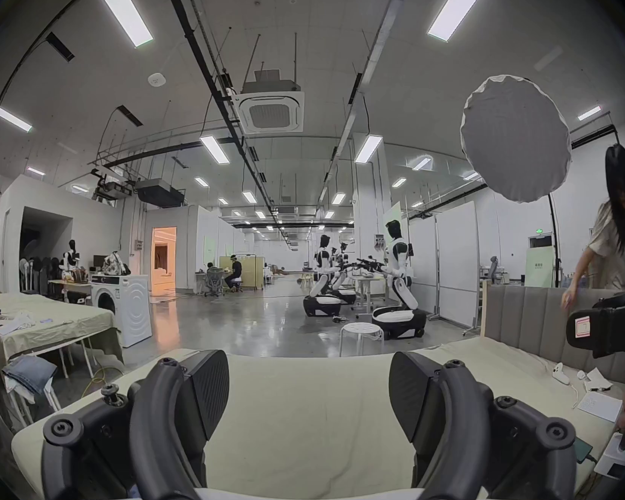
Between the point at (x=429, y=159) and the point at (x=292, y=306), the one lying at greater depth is the point at (x=429, y=159).
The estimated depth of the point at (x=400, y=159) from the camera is 23.6 ft.
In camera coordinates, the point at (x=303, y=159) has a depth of 25.1 ft.
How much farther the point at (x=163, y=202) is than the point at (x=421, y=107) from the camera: 4.7 ft.
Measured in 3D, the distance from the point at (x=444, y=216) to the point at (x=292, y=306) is 12.8 ft.
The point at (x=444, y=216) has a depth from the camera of 10.1 ft.
